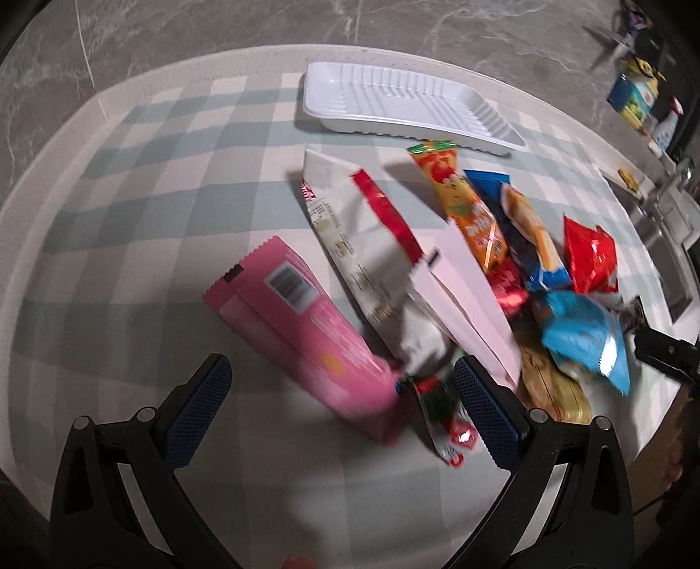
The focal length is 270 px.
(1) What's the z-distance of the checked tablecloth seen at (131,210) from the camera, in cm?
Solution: roughly 18.3 centimetres
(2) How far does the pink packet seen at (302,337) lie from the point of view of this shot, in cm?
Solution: roughly 11.5 centimetres
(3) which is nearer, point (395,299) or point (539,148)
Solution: point (395,299)
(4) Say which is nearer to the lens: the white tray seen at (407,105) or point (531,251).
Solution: point (531,251)
